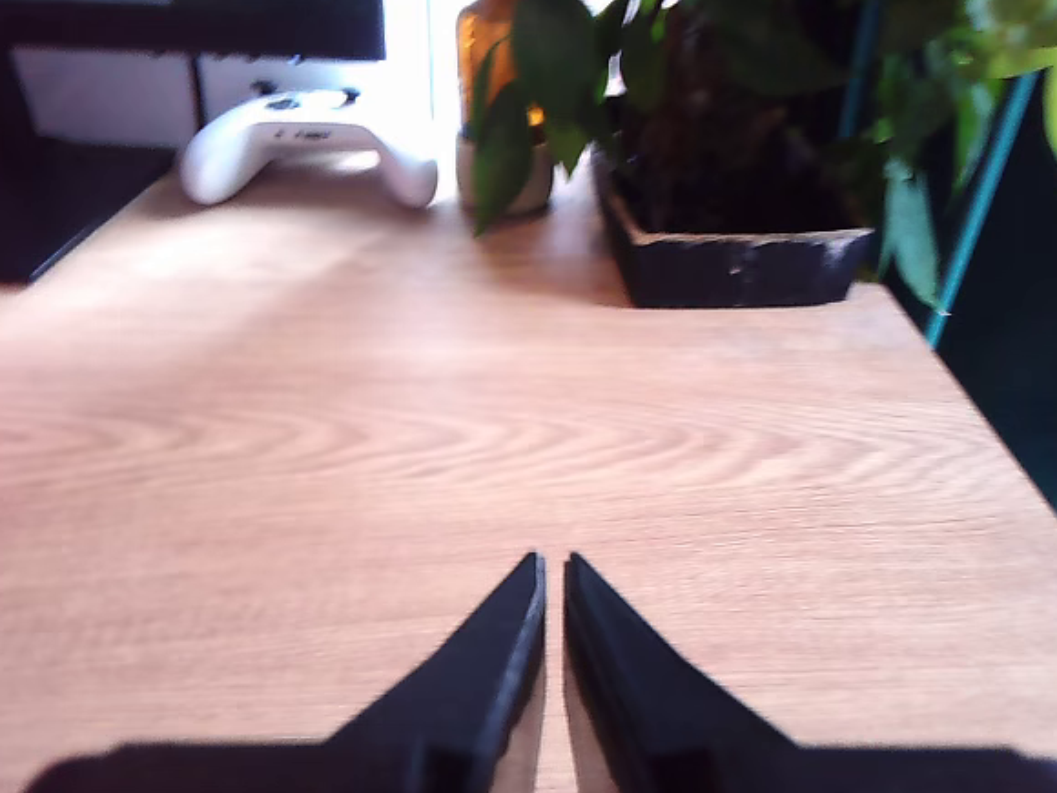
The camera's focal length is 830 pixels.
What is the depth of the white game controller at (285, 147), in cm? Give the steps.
True size ≈ 14.8 cm
Opposite edges: (188, 146), (433, 150)
Apparent size = √((433 - 188)² + (150 - 146)²) = 245 px
Distance = focal length · true size / apparent size = 830 · 14.8 / 245 = 50.1 cm
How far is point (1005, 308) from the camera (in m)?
0.60
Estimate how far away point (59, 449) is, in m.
0.33
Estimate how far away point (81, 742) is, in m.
0.23
